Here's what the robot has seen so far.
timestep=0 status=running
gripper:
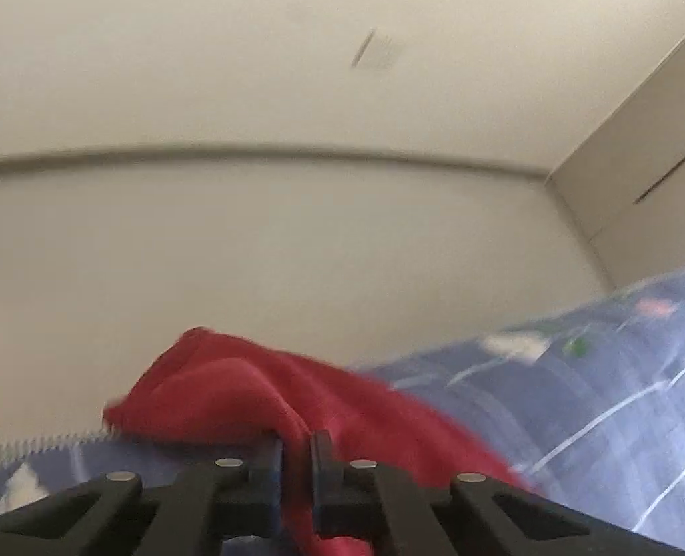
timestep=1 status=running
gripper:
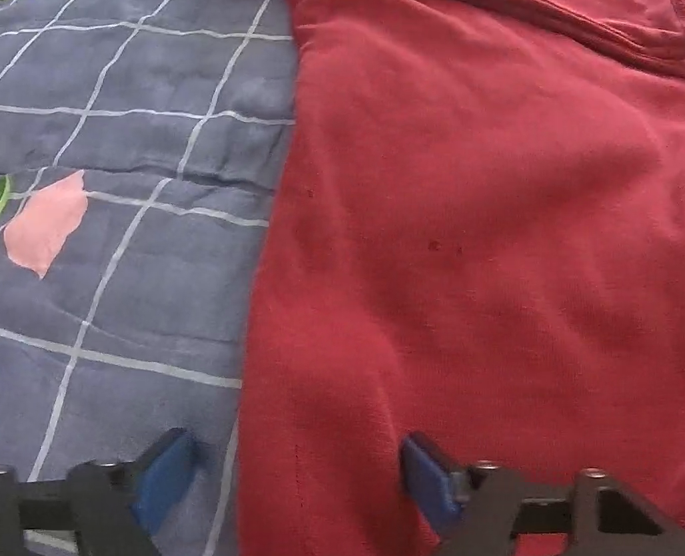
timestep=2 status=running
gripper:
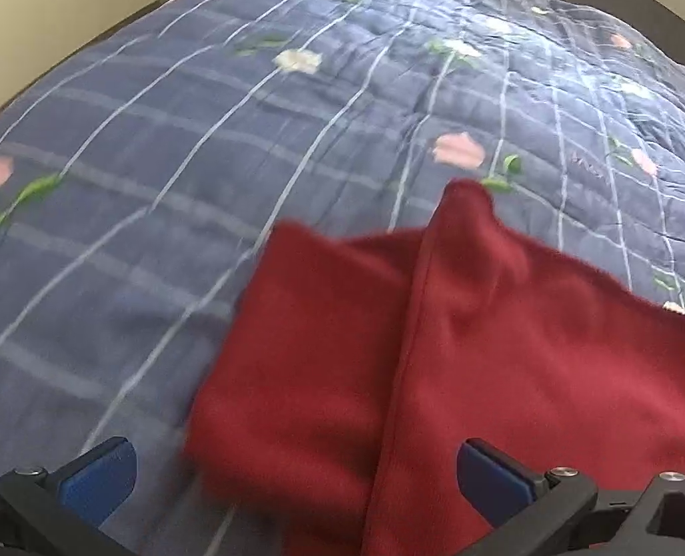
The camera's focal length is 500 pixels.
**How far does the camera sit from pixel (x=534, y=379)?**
24 cm from the camera.

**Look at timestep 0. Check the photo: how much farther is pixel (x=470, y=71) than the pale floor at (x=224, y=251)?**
Roughly 14 cm farther from the camera.

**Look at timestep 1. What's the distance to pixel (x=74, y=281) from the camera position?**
Approximately 18 cm.

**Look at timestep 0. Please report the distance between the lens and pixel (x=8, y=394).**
It's 62 cm away.

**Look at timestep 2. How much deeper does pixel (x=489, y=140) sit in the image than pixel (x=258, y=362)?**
20 cm farther.

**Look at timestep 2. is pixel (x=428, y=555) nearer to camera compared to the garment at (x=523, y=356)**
yep

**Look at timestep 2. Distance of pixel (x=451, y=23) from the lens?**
It's 61 cm away.

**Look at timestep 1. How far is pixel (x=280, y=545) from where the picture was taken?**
Depth: 13 cm.

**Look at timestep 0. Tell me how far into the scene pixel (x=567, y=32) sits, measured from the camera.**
104 cm from the camera.

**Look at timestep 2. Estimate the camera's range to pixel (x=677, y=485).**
Somewhere near 8 cm.

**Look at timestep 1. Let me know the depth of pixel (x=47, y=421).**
Roughly 15 cm.

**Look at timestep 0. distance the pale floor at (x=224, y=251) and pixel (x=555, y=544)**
Close to 91 cm.

